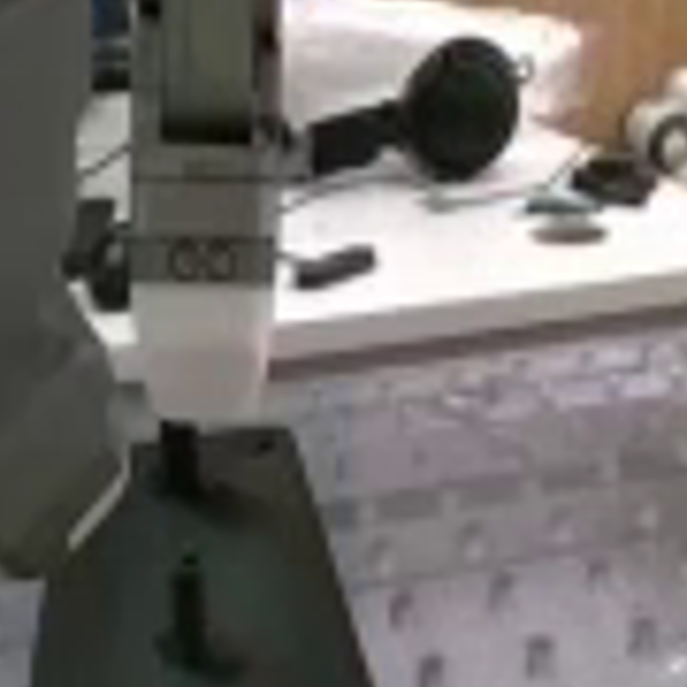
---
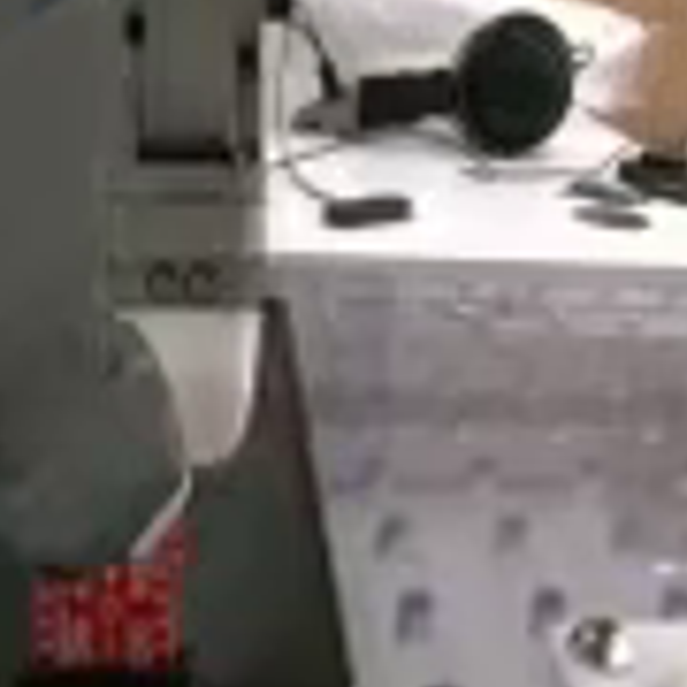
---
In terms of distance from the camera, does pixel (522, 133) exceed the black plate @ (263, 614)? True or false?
true
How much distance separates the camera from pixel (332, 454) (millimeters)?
239 millimeters
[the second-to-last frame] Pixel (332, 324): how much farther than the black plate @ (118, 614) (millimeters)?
436 millimeters
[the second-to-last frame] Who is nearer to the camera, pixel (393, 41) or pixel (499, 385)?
pixel (499, 385)
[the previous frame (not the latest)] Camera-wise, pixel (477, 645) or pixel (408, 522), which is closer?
pixel (477, 645)
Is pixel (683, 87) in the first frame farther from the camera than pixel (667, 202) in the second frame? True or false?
true
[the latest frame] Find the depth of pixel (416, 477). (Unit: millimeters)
233 millimeters
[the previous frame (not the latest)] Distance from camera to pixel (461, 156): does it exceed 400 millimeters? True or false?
true
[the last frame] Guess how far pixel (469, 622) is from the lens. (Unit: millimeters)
186 millimeters
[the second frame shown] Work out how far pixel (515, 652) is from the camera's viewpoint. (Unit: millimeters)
178 millimeters
